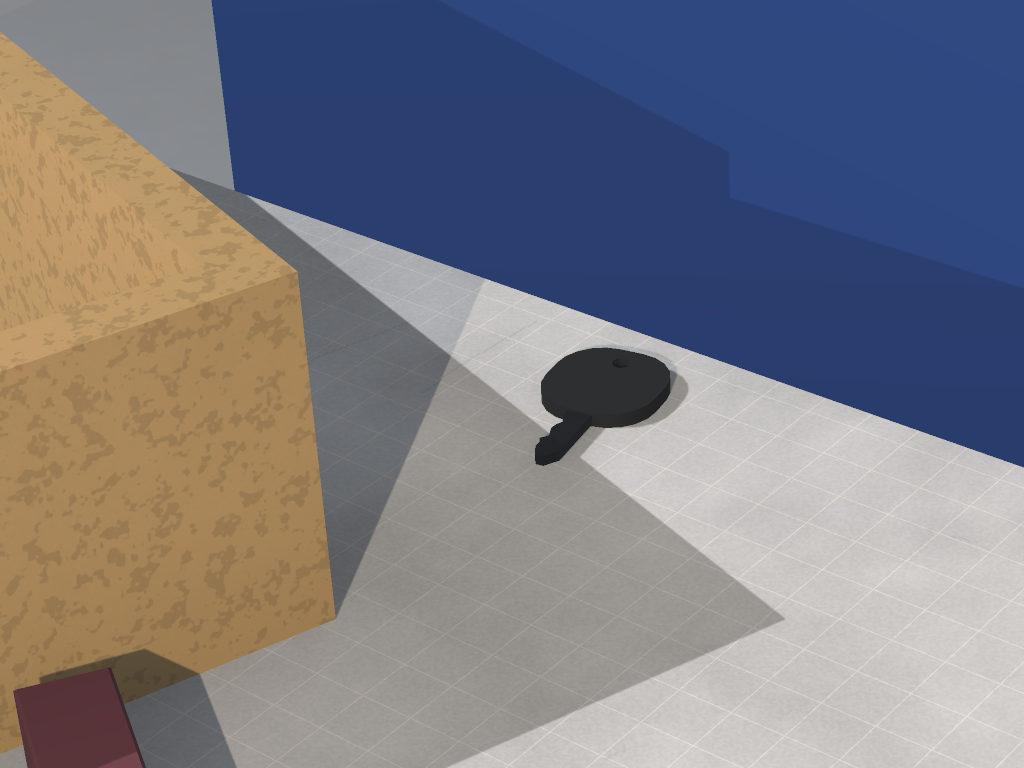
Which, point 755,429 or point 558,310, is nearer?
point 755,429

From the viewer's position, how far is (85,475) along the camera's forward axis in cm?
47.9

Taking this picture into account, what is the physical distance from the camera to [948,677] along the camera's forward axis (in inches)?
19.57

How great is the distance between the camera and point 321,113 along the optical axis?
3.853ft

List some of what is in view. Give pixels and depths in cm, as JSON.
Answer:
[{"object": "key", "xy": [599, 395], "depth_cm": 58.1}]

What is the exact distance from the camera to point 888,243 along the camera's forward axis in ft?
3.290

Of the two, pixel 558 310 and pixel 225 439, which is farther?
pixel 558 310

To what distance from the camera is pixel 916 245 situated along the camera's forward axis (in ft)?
3.264

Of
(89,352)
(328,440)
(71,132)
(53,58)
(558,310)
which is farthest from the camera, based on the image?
(53,58)

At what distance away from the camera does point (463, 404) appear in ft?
1.927

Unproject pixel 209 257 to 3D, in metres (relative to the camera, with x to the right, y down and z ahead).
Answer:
(-0.054, -0.022, 0.491)

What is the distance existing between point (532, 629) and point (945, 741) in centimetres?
8.1

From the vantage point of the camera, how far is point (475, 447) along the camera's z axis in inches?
22.54

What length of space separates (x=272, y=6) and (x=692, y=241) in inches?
8.76

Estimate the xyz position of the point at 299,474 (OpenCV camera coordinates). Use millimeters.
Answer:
(-39, 16, 504)

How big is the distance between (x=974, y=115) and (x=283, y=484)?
0.505 metres

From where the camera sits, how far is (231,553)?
503 mm
